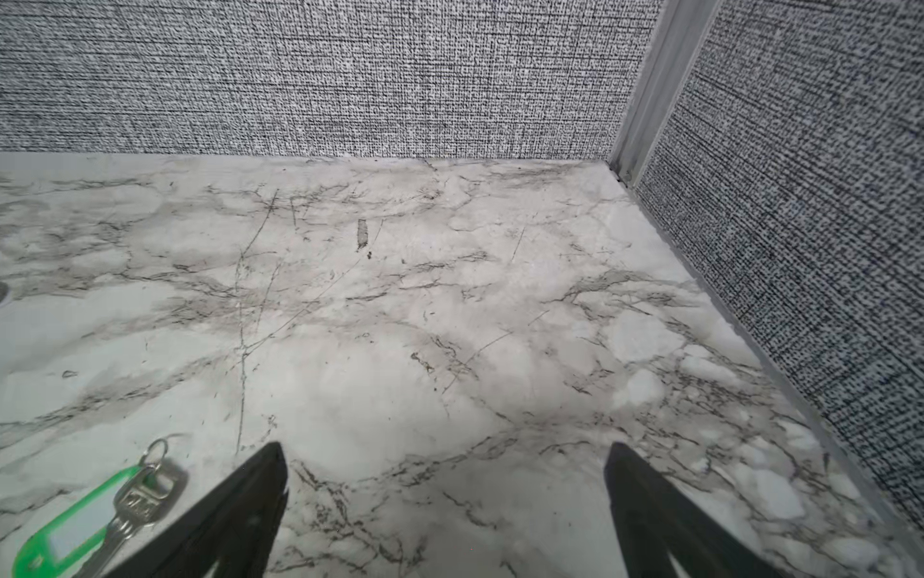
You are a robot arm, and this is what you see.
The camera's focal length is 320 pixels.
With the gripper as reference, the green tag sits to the left.
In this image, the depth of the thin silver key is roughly 15 cm.
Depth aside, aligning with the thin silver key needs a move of 14 cm left and 7 cm down.
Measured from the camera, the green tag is 15 cm away.
